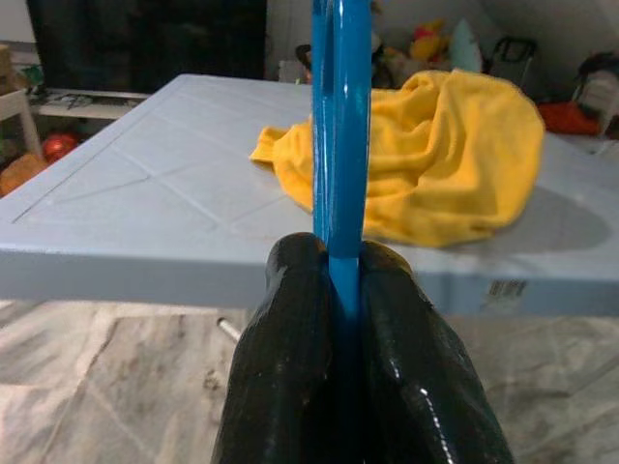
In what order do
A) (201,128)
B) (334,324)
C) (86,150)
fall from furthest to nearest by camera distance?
(201,128), (86,150), (334,324)

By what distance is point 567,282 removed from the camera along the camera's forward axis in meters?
0.302

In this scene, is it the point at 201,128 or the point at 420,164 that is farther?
the point at 201,128

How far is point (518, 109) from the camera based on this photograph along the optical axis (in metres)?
0.353

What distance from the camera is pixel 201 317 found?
122.1cm

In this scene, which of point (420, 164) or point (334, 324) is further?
point (420, 164)

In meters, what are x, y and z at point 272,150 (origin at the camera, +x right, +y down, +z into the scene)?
(-0.039, -0.081, 0.393)

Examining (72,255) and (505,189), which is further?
(505,189)

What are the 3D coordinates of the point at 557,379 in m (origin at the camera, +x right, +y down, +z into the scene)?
(0.733, 0.441, 1.155)

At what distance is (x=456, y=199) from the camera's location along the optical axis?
30.5cm

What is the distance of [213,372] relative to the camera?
104.9 cm

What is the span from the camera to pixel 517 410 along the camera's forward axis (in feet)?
3.419

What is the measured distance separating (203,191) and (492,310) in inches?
10.29

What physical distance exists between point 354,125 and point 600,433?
4.314ft

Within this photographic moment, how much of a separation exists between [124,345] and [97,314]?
169 mm

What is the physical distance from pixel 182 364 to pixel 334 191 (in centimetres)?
110.9

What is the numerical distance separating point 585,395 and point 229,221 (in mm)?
1270

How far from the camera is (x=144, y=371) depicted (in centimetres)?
103.0

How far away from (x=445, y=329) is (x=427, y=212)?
245 mm

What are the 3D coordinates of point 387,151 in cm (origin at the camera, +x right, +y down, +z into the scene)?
(6.6, -6.9, 34.1)

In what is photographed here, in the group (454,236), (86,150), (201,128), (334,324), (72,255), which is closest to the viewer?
(334,324)

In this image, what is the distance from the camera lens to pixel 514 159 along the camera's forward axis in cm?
33.5

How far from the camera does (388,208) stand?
0.989 feet
